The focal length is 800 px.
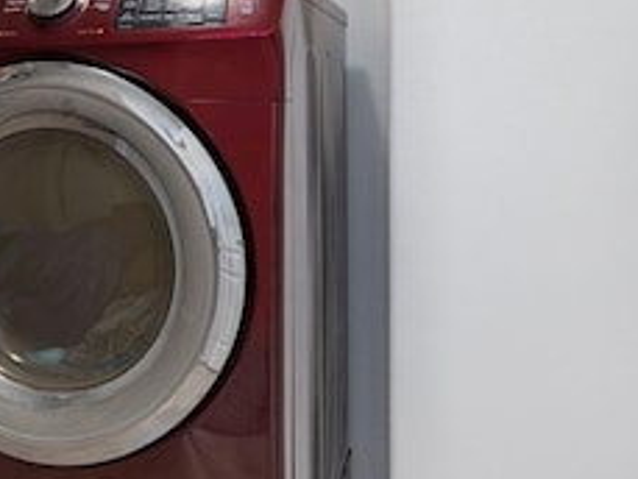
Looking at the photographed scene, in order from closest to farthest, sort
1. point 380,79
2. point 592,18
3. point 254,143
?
point 254,143 → point 592,18 → point 380,79

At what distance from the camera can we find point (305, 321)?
4.33ft

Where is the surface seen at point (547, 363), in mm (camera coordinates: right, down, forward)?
(396, 217, 1663)

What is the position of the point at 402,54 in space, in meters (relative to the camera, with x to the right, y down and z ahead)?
(0.15, -0.37, 1.61)

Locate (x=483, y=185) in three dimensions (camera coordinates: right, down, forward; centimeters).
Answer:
(29, -11, 163)

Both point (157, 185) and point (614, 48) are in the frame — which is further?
point (614, 48)

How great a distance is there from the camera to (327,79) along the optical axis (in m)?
1.54

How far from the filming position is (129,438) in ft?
3.76

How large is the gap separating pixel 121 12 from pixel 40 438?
639 millimetres

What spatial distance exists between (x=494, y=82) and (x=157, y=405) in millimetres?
894

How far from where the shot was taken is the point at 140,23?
110 centimetres

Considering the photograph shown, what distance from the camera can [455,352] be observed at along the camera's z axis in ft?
5.50

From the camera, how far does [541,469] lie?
169 cm

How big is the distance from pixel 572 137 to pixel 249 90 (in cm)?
74

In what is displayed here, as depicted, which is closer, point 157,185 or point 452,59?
point 157,185

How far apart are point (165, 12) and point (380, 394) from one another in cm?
116

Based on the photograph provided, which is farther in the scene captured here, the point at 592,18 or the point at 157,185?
the point at 592,18

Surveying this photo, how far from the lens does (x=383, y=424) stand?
6.54 ft

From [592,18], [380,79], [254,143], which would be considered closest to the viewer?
[254,143]

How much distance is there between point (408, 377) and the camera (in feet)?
5.56

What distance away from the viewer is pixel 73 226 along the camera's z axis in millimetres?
1190

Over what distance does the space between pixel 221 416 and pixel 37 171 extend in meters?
0.46

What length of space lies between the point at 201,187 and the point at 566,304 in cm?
83
